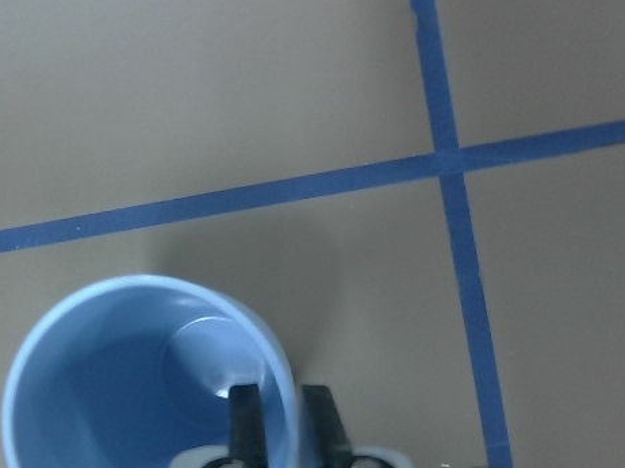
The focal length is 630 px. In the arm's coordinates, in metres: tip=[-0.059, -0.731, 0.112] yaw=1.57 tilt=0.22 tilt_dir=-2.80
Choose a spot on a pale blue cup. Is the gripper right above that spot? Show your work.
Pale blue cup: pixel (131, 390)
Spot straight below the gripper: (281, 427)
Offset right in the image ~ -0.059 m
Offset up in the image ~ -0.005 m (measured parallel to the ground, though from here the point appears above the landing spot)
Image right, in the arm's axes = (cos(yaw), sin(yaw)) = (cos(1.57), sin(1.57)) = (0.001, 1.000)
Image up, in the arm's axes = (-sin(yaw), cos(yaw)) = (-1.000, 0.001)
Move = offset right * image right + offset up * image up = -0.059 * (0.001, 1.000) + (-0.005) * (-1.000, 0.001) = (0.005, -0.059) m
Target = tip + move = (-0.059, -0.731) + (0.005, -0.059) = (-0.054, -0.790) m
Distance to move = sqrt(0.005**2 + (-0.059)**2) = 0.059 m
Lined up (within 0.02 m)? 0.059 >= 0.02, so no
